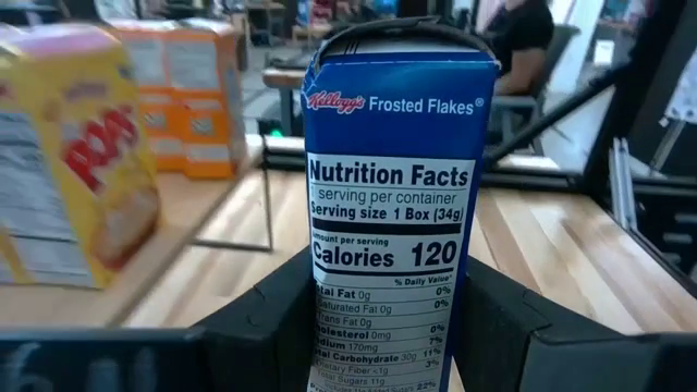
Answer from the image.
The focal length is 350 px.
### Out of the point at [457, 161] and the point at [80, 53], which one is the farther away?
The point at [80, 53].

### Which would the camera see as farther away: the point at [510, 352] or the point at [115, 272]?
The point at [115, 272].

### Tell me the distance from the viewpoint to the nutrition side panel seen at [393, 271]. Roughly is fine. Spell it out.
Seventy-eight millimetres.

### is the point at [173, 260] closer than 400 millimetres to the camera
Yes.

